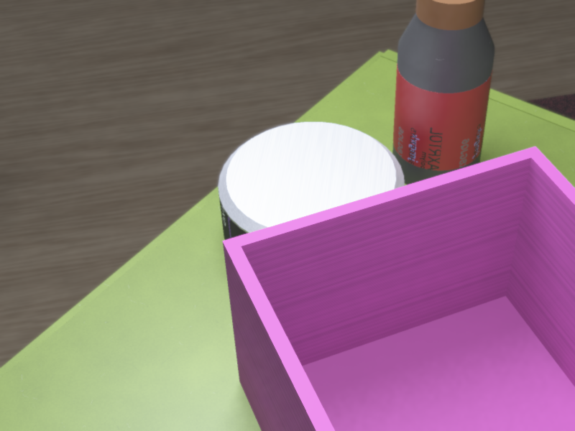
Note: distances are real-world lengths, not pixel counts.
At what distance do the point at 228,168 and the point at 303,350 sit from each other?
0.097 metres

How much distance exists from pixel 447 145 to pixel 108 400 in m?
0.194

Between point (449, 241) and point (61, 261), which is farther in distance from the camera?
point (61, 261)

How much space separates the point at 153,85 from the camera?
7.978ft

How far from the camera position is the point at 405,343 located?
398 millimetres

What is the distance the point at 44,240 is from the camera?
6.686 ft

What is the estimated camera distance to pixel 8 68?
2.512 meters

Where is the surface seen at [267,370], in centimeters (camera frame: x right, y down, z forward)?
(-0.7, 5.3, 32.2)

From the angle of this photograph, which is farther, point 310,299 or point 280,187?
point 280,187

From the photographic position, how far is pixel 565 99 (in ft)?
6.384

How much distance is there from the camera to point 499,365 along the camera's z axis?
0.388 metres

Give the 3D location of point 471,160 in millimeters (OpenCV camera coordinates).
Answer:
(90, -27, 461)

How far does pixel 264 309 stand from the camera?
12.21 inches

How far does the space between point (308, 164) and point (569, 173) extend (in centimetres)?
13.8

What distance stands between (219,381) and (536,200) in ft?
0.483

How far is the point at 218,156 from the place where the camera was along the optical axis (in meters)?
2.217

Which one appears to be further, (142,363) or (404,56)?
(404,56)

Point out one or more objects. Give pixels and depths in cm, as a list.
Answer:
- bottle (442, 88): 42.5 cm
